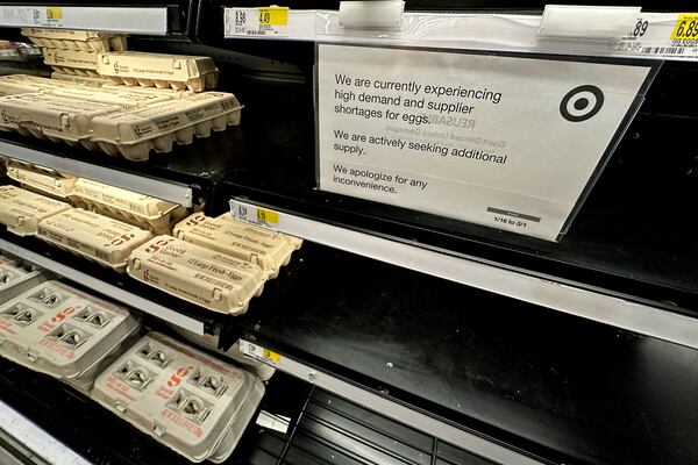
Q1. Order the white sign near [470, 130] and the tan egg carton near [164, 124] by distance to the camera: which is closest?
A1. white sign

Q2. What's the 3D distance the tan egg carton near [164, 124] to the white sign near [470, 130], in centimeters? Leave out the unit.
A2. 47.3

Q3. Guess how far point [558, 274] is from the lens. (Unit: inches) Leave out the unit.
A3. 15.8

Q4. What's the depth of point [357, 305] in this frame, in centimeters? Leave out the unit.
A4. 65.4

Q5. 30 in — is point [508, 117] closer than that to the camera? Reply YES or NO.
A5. YES

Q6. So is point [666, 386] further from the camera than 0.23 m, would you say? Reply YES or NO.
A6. YES

